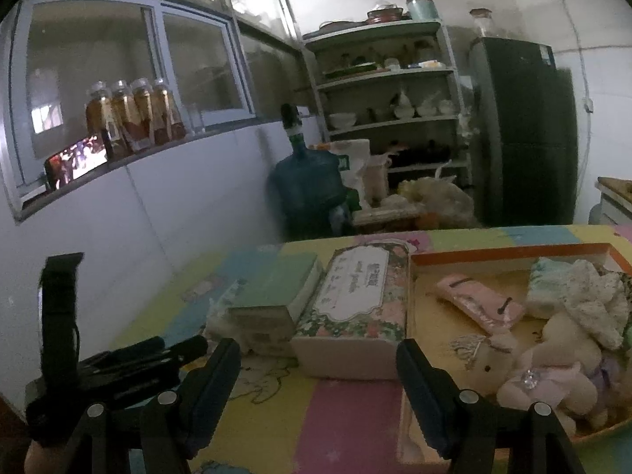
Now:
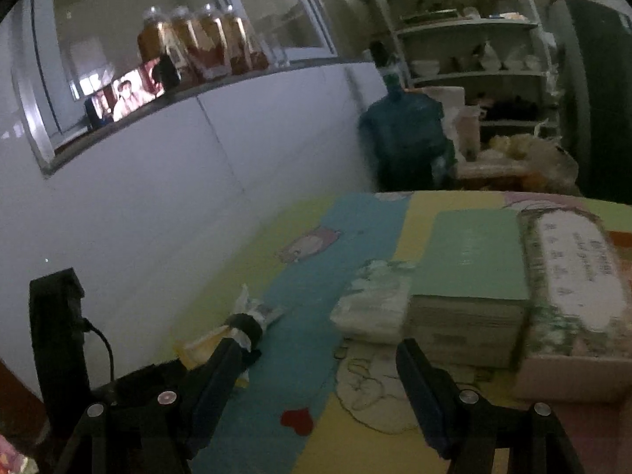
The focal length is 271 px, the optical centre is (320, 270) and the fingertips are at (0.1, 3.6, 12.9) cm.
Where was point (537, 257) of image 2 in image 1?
[323, 280]
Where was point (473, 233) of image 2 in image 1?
[277, 269]
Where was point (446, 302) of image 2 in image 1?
[248, 310]
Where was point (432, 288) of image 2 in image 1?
[242, 303]
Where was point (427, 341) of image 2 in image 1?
[251, 340]
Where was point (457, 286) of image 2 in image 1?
[253, 300]
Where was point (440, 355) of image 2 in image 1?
[260, 350]
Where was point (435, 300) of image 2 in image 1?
[242, 310]
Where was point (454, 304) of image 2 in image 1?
[253, 312]
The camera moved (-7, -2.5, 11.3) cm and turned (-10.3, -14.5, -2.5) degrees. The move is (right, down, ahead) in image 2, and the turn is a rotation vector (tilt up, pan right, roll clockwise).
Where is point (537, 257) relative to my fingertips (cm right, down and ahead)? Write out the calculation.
Same point in image 1: (323, 280)
Lens distortion: too large to triangulate
Estimated depth ≈ 12.9 cm
Right of the camera ≈ 13.6 cm
Down from the camera ≈ -0.8 cm
Offset = (right, down, depth) − fingertips = (13.6, -0.8, 12.9) − (0.1, 3.6, 12.9) = (13.5, -4.4, 0.0) cm
Would closing now pinch that exact spot? no
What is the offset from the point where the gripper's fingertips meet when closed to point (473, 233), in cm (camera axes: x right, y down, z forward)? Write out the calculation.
Same point in image 1: (277, 269)
Lens distortion: too large to triangulate
Estimated depth ≈ 15.2 cm
Right of the camera ≈ 9.7 cm
Down from the camera ≈ -2.3 cm
Offset = (right, down, depth) − fingertips = (9.7, -2.3, 15.2) − (0.1, 3.6, 12.9) = (9.6, -5.9, 2.3) cm
Would closing now pinch that exact spot? no
